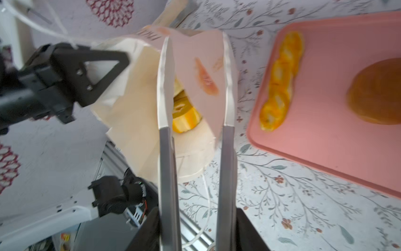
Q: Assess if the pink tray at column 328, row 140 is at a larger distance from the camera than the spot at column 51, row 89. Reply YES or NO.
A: YES.
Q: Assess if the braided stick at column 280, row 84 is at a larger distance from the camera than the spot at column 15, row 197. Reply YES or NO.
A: NO.
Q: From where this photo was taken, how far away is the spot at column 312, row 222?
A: ~0.279 metres.
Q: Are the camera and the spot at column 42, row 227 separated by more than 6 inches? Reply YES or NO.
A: YES.
